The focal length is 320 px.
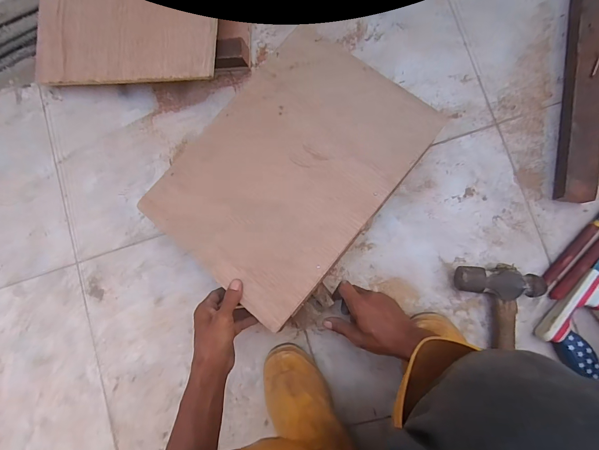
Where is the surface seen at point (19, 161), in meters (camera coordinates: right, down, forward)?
(-0.583, -0.132, 0.661)

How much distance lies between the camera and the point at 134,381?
589mm

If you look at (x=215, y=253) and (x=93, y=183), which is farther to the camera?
(x=93, y=183)

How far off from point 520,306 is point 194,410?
0.50 m

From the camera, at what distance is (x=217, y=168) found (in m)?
0.50

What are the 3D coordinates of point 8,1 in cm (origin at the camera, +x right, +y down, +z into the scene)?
(-63.5, -48.8, 69.4)

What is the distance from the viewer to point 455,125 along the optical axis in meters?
0.53

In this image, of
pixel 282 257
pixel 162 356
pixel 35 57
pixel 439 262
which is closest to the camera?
pixel 282 257

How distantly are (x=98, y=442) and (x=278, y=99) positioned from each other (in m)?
0.70

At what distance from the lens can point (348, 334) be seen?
1.514ft

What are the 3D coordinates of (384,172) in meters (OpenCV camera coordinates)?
(0.124, -0.076, 0.465)

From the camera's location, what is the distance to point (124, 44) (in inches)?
22.65

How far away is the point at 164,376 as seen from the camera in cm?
57.8

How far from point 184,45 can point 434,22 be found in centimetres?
42.4

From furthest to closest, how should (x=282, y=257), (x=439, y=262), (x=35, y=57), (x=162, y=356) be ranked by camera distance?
(x=35, y=57)
(x=162, y=356)
(x=439, y=262)
(x=282, y=257)

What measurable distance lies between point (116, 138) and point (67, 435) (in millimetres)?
577

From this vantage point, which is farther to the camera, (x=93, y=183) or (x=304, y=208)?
(x=93, y=183)

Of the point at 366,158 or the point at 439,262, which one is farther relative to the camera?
the point at 439,262

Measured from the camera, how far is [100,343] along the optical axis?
0.61 metres

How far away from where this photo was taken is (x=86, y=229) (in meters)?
0.63

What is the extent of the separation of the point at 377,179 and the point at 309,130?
5.03 inches

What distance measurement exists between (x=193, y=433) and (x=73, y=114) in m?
0.65

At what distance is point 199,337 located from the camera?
428 millimetres
